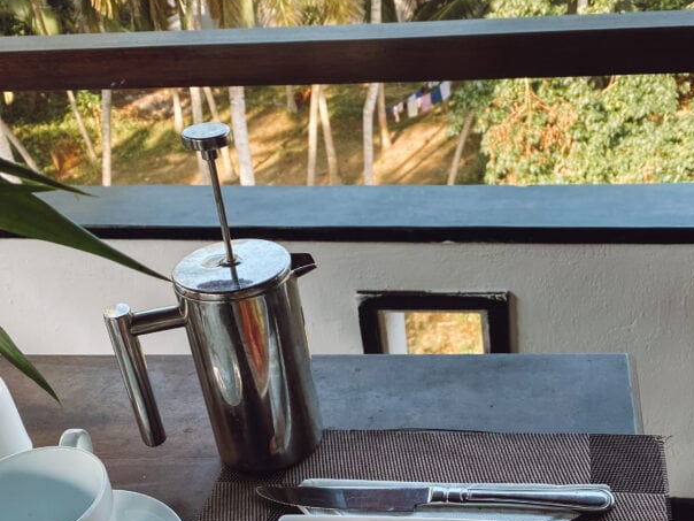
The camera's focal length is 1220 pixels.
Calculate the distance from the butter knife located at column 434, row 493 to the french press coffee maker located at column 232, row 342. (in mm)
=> around 152 millimetres
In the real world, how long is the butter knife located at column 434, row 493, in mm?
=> around 213 millimetres
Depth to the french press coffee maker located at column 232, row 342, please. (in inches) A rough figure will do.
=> around 28 inches
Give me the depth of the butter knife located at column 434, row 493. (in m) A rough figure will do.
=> around 0.74 metres
